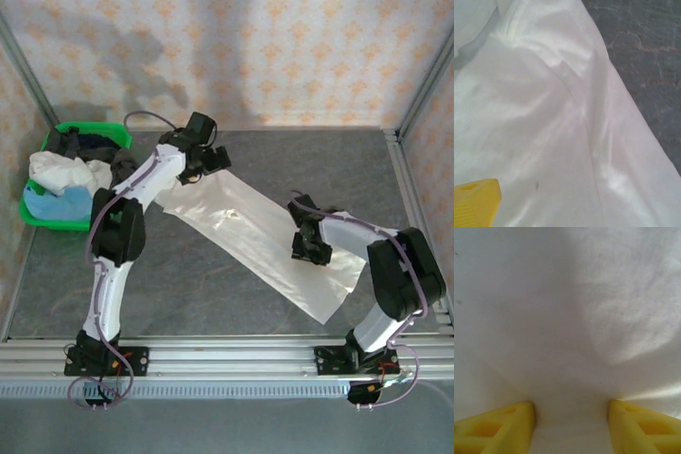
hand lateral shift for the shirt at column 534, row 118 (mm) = left: 52
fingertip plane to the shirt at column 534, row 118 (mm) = 81
